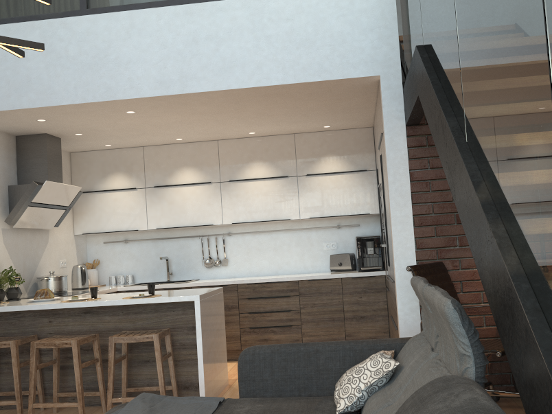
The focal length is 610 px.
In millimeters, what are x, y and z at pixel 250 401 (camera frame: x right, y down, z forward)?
(-129, 979, 3060)

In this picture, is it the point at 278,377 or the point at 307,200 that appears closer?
the point at 278,377

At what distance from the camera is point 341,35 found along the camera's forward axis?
180 inches

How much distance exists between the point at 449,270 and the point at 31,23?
3.78 meters

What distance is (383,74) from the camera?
4519 mm

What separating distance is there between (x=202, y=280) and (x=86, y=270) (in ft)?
4.10

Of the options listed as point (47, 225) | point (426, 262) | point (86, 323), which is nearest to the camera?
point (426, 262)

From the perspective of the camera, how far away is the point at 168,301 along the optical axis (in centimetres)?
465

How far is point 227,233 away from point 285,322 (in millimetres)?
1299

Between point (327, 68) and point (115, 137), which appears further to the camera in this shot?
point (115, 137)

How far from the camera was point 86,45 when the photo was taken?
4.85 meters

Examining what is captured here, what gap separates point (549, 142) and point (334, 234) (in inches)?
218

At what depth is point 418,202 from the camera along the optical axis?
4437 mm

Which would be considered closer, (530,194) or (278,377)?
(530,194)

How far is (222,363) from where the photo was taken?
518cm

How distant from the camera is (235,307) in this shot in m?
6.41

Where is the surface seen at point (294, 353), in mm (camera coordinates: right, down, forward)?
(96, 770, 3202)

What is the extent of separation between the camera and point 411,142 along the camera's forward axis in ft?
14.7

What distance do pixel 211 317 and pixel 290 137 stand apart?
251 centimetres

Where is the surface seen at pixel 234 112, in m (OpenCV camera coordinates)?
(-0.37, -0.85, 5.50)

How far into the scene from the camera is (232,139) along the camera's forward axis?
6.79 meters

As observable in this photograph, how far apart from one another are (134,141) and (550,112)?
5.67 metres

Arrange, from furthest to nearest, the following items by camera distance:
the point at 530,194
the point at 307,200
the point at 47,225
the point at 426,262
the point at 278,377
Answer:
1. the point at 307,200
2. the point at 47,225
3. the point at 426,262
4. the point at 278,377
5. the point at 530,194
